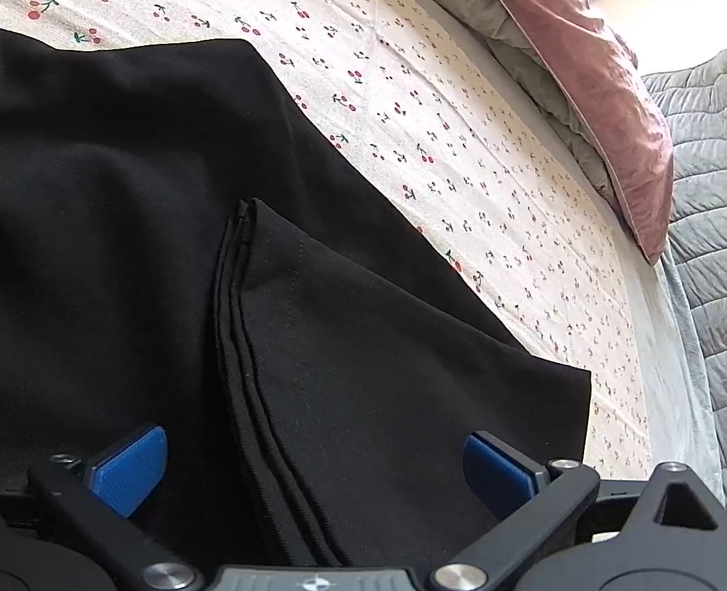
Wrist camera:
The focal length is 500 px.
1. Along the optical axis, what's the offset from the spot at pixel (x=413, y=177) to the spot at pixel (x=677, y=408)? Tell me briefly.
Estimated 0.54 meters.
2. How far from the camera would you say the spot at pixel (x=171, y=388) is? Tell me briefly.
I'd estimate 0.15 meters.
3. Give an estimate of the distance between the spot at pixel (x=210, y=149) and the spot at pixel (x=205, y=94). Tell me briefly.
Approximately 0.02 meters.
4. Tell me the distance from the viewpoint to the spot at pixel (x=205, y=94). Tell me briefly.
Estimated at 0.18 meters.
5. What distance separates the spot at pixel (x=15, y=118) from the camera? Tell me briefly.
The spot at pixel (x=15, y=118) sits about 0.13 meters away.
